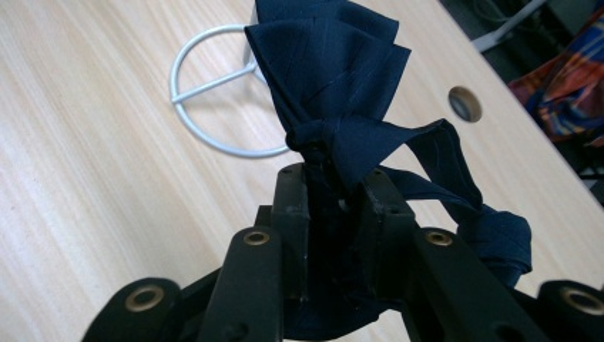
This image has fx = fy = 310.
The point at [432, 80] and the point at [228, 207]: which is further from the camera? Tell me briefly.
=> The point at [432, 80], I'd say.
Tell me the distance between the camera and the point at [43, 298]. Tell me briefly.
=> 20 cm.
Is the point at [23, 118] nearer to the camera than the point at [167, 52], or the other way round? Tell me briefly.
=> That's the point at [23, 118].
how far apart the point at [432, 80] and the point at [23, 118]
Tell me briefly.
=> About 39 cm, straight-line.
